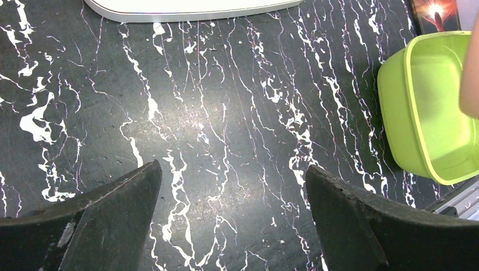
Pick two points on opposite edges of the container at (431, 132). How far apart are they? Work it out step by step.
Physical size ≈ 25.3 cm
Edge pixels: (421, 36), (435, 181)
Size in pixels = √((435 − 421)² + (181 − 36)²) = 146 px
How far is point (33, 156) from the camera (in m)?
0.265
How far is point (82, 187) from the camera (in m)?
0.281
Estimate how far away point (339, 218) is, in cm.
10.0
